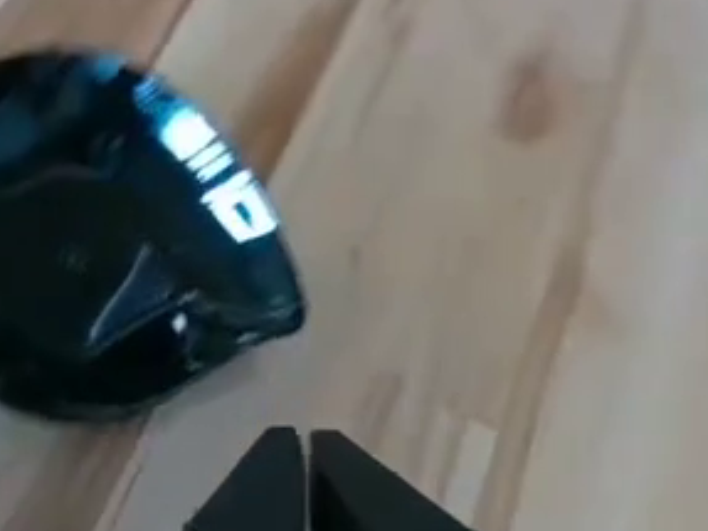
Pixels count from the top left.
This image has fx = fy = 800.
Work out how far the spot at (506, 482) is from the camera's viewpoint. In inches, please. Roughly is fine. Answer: 9 inches or so.
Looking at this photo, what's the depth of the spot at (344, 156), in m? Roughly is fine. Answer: I'd estimate 0.24 meters.
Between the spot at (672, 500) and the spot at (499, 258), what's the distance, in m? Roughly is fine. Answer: They're about 0.09 meters apart.
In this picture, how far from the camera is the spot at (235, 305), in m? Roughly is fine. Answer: That's 0.19 meters.
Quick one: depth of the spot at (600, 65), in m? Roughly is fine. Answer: That's 0.30 meters.
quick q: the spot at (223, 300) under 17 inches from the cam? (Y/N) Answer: Y
